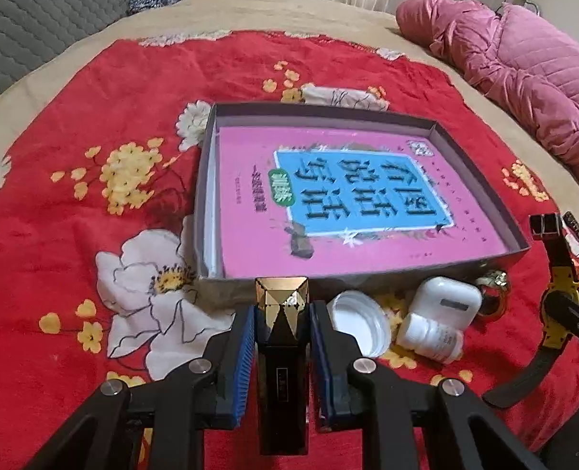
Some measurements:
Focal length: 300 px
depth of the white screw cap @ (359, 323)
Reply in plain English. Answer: 19.2 cm, roughly.
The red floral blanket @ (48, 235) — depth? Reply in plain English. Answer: Estimated at 18.9 cm.
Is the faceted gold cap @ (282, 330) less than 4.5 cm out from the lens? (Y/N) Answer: N.
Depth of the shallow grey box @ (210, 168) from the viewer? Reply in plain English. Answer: The shallow grey box @ (210, 168) sits about 25.0 cm away.
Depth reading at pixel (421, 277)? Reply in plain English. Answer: 20.3 cm from the camera.
